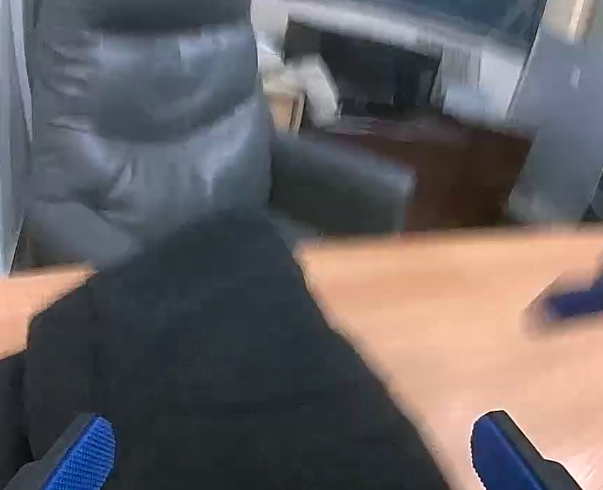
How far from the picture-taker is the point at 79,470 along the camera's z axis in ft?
0.287

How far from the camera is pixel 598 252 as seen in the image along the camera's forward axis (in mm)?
648

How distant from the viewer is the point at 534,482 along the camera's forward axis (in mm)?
72

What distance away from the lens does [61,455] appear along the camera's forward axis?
8.5cm

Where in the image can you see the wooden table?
[491, 334]
